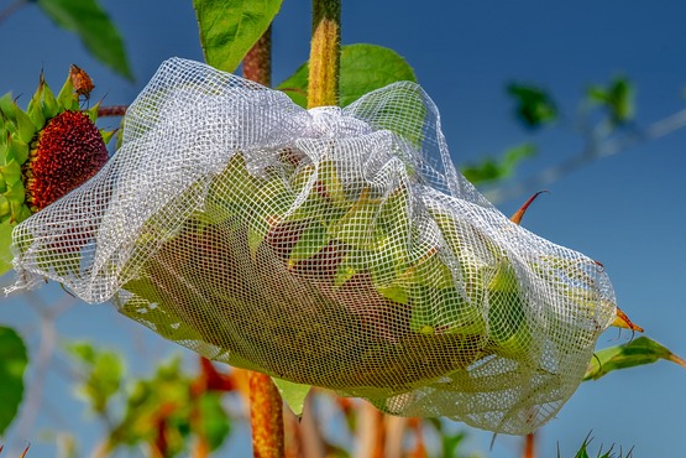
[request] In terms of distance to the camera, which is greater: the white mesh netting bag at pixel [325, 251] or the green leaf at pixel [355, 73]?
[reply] The green leaf
